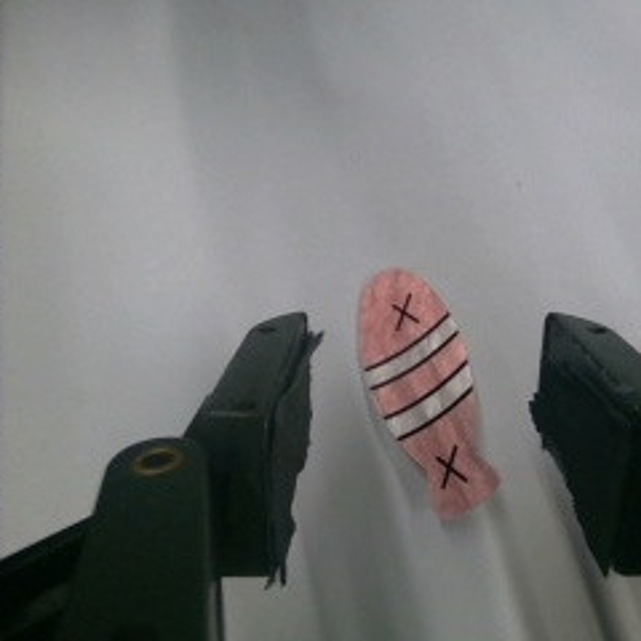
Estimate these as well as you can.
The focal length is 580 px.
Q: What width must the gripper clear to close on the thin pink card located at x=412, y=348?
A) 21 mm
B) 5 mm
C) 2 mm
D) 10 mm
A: A) 21 mm
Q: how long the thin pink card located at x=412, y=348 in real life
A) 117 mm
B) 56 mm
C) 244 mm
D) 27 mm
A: B) 56 mm
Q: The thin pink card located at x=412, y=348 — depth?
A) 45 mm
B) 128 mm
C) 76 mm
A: B) 128 mm
